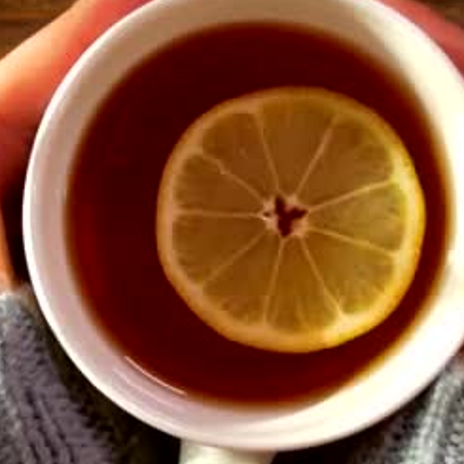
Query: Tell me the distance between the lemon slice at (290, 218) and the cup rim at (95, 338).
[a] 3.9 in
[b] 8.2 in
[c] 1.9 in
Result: c
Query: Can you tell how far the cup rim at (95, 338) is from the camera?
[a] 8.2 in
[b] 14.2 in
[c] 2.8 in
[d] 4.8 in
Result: b
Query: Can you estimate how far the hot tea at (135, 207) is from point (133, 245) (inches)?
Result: 0.3 in
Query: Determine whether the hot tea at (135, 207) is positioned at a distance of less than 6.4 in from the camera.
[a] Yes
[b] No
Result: b
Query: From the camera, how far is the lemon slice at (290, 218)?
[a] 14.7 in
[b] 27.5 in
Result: a
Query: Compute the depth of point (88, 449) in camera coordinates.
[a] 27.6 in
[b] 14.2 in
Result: b
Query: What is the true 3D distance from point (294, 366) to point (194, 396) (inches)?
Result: 0.9 in
